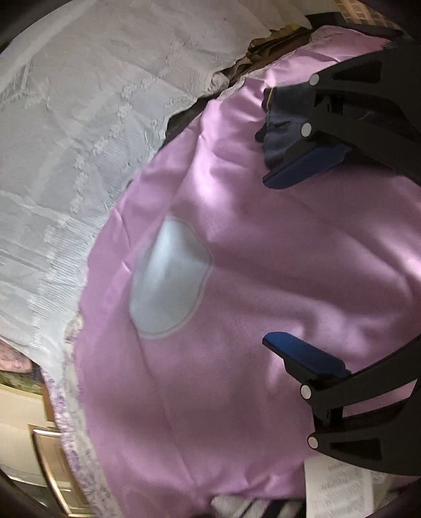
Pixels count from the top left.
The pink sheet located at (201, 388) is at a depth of 15.3 centimeters.
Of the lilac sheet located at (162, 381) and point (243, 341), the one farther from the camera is the lilac sheet located at (162, 381).
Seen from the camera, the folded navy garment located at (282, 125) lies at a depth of 17.6 centimeters.
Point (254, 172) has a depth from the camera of 20.9 centimeters.
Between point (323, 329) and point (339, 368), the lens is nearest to point (339, 368).
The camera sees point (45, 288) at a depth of 42.8 centimeters.
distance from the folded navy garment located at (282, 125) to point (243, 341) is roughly 22.4 centimeters
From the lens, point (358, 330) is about 10.0 centimeters away.
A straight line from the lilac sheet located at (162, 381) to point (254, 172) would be 25.3 centimeters long.
